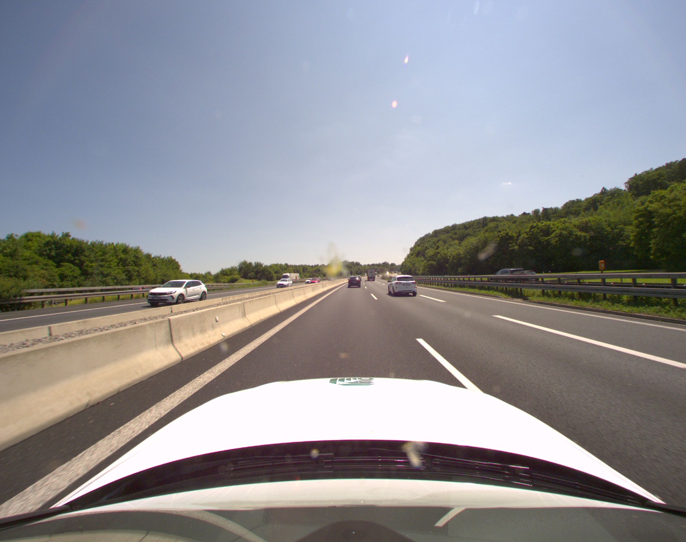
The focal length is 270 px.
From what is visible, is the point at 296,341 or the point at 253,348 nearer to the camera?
the point at 253,348

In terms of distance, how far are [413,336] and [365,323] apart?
2503 millimetres

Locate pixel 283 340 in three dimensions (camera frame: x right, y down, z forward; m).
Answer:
(-1.39, 1.62, 6.40)

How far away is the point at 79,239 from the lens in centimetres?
5326

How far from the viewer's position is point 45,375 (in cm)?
305

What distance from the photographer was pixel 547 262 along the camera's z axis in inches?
3055

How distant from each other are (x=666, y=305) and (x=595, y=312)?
191 centimetres

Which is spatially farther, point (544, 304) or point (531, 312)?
point (544, 304)

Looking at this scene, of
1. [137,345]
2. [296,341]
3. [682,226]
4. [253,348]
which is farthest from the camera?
[682,226]

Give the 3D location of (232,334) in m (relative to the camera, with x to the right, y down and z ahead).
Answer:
(-2.91, 1.65, 7.20)

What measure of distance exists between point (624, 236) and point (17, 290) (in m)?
106

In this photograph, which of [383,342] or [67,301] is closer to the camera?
[383,342]

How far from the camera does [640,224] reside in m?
40.4

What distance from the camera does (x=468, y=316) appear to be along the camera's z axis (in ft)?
32.8

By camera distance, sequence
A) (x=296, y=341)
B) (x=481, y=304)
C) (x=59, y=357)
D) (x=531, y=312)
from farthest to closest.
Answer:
(x=481, y=304), (x=531, y=312), (x=296, y=341), (x=59, y=357)

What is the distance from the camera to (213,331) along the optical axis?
21.5ft

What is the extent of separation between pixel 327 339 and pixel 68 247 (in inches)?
2634

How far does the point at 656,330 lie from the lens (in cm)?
717

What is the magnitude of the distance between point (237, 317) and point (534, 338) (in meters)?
7.81

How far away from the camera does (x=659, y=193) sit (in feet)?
128

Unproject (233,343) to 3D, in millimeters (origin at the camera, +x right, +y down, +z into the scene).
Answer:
(-2641, 1727, 6606)

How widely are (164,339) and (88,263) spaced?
66.3 m

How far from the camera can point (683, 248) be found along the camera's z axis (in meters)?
32.8
